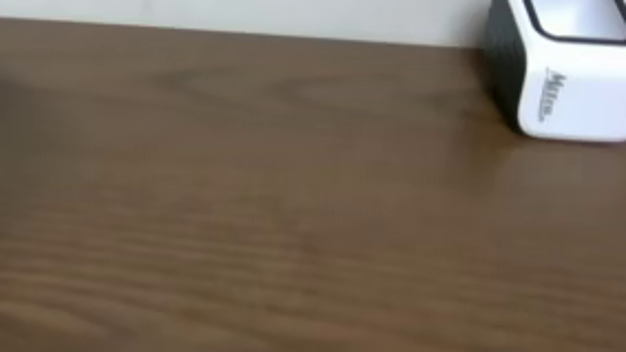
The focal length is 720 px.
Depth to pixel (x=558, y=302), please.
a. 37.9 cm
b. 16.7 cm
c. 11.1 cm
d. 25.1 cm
a
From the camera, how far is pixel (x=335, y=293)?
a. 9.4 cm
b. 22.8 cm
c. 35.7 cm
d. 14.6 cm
c
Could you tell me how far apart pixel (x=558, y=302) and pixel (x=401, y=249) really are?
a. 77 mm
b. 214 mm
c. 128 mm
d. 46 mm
a
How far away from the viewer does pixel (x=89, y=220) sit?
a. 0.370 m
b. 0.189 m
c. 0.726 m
a
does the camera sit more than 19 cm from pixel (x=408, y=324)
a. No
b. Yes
b
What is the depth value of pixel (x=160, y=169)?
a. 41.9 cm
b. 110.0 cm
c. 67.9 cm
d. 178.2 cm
a
